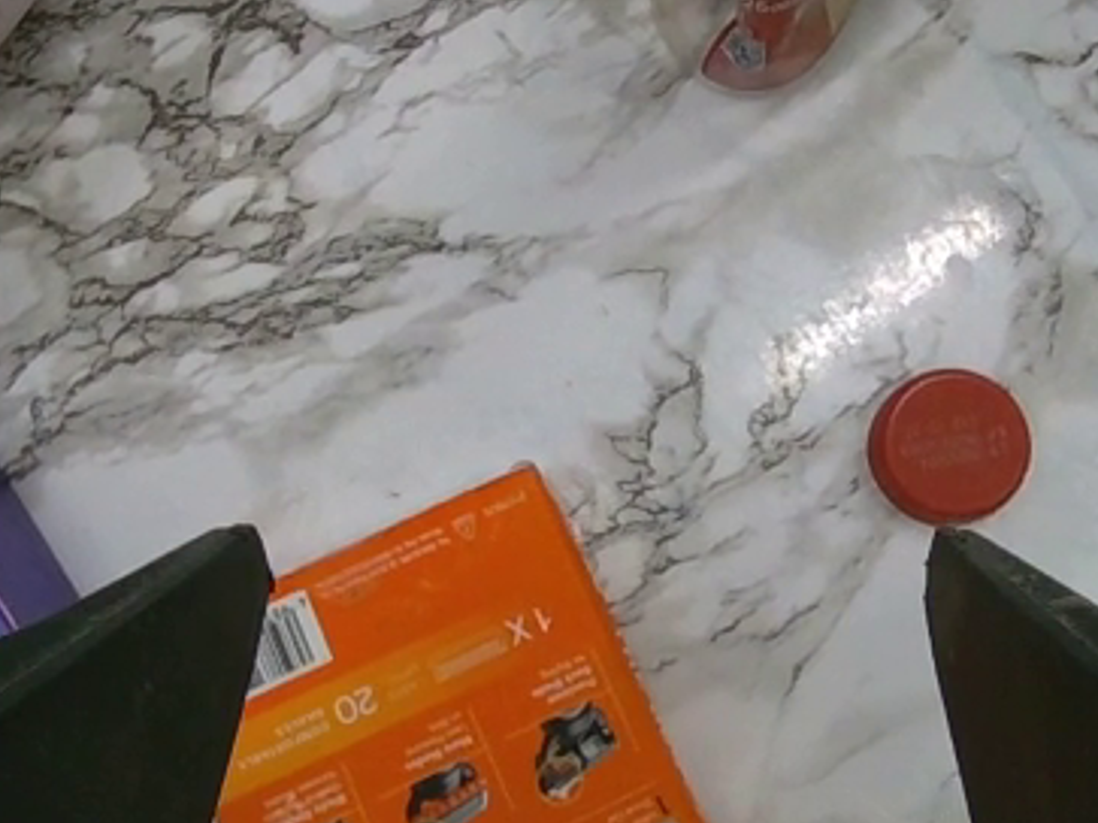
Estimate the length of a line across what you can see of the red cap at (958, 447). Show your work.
Actual size: about 4.0 cm
Edges: (869, 447), (1029, 447)
Apparent size = 1029 - 869 = 160 px
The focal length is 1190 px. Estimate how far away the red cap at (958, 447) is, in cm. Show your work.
Depth = focal length * actual size / apparent size = 1190 * 4.0 / 160 = 29.8 cm
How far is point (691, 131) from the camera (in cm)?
32.7
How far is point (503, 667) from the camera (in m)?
0.28
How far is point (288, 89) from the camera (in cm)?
32.9
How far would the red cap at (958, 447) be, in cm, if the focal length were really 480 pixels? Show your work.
Depth = focal length * actual size / apparent size = 480 * 4.0 / 160 = 12.0 cm
